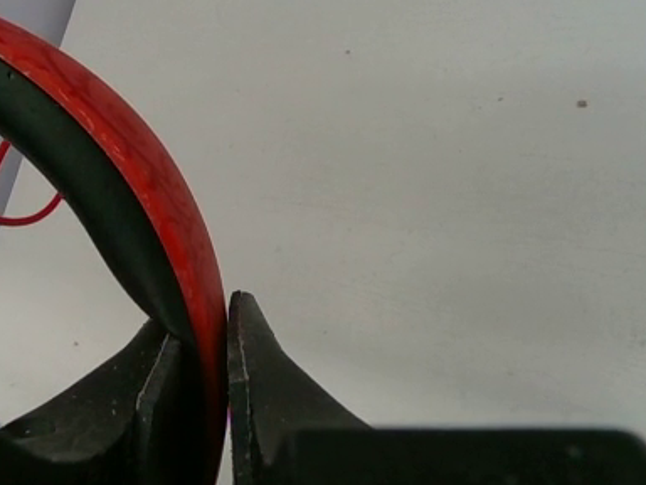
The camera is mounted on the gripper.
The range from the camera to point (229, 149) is 63 cm.
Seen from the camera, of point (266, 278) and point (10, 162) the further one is point (10, 162).
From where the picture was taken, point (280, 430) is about 8 cm away.
